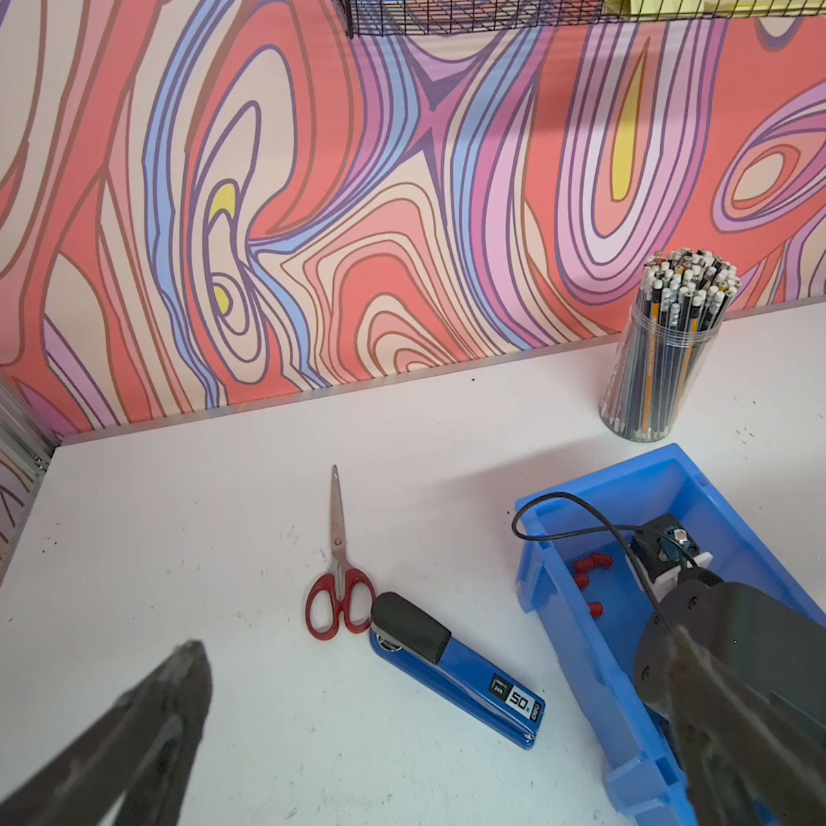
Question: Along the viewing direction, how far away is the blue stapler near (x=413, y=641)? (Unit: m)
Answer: 0.347 m.

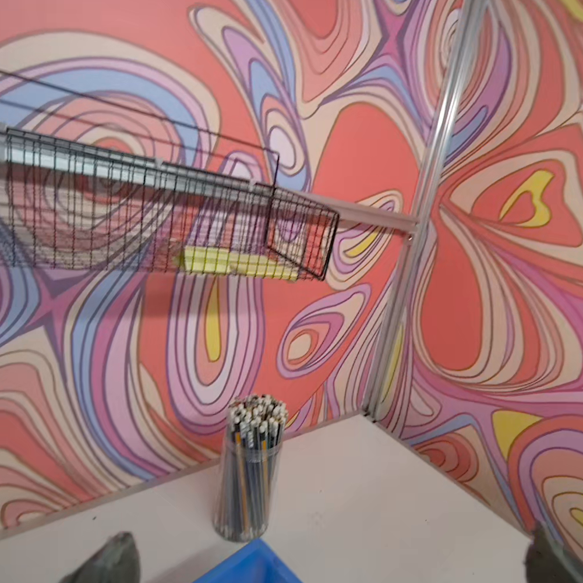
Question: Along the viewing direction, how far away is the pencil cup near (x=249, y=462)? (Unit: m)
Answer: 0.523 m.

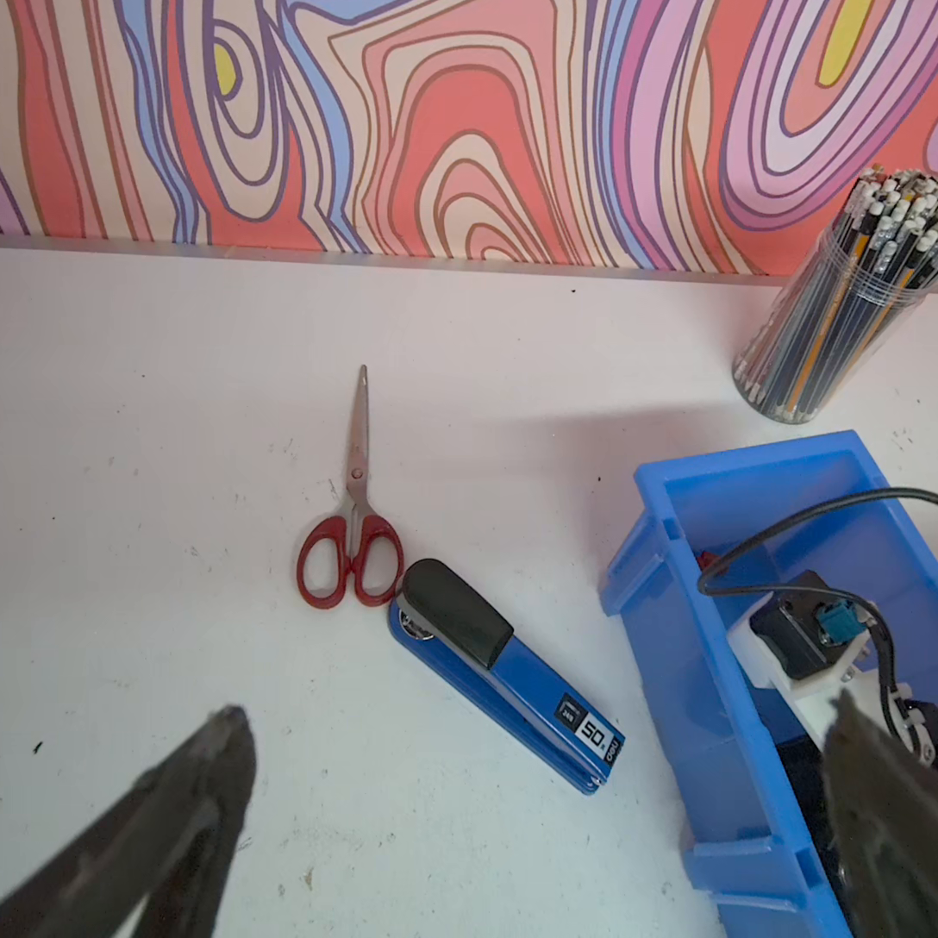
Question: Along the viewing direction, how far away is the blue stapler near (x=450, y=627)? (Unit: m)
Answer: 0.300 m.

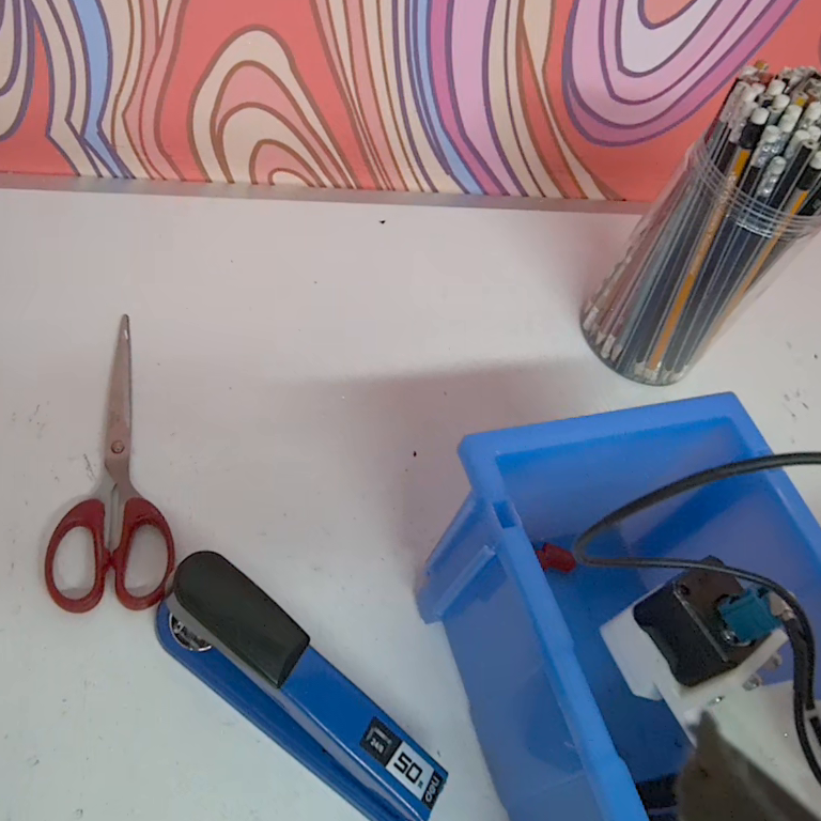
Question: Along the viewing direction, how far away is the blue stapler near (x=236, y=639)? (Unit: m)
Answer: 0.303 m.

